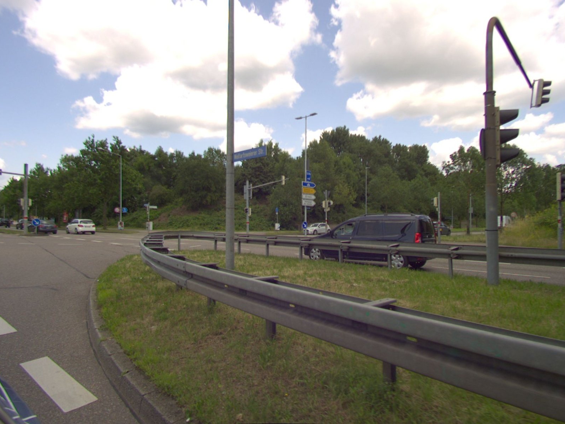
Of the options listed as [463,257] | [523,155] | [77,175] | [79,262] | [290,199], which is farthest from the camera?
[77,175]

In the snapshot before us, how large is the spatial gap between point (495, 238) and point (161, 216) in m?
55.9

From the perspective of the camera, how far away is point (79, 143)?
46.9 m

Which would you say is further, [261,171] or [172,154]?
[172,154]

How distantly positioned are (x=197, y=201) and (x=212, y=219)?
3.86 metres

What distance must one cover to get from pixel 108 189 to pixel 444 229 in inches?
1900

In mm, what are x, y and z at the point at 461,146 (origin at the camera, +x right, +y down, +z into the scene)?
(16390, -5859, 32339)

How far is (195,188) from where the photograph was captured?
175 ft

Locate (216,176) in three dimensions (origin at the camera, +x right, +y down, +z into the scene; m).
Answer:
(-10.07, -5.21, 53.87)

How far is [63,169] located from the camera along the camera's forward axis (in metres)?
62.1

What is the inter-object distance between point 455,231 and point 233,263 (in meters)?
5.85

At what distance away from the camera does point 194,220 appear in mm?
51802

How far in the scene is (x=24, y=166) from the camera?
31436 millimetres

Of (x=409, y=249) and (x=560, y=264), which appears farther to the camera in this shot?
(x=409, y=249)

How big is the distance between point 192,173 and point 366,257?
46572mm

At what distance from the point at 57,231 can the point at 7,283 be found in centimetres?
2991

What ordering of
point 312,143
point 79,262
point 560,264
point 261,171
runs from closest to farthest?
point 560,264 < point 79,262 < point 261,171 < point 312,143

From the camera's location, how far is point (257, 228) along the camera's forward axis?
52196mm

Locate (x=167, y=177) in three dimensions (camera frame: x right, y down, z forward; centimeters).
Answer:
(-2187, -643, 6688)

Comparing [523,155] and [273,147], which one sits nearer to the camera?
[523,155]

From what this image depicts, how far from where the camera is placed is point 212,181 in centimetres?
5373

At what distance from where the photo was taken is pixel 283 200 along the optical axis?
55.7 metres

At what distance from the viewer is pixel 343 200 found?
53.9 metres
